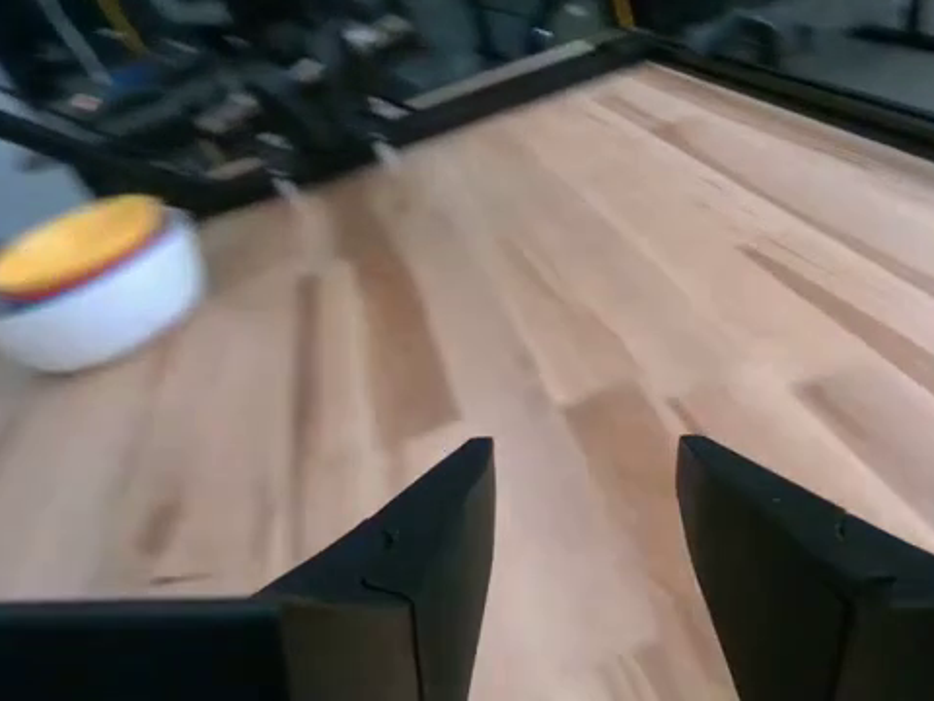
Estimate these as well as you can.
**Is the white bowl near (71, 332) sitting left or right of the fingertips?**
left

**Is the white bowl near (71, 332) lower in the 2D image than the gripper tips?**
no

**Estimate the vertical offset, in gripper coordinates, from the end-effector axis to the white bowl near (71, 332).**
79 mm down

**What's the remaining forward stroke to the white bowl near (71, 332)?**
300 mm

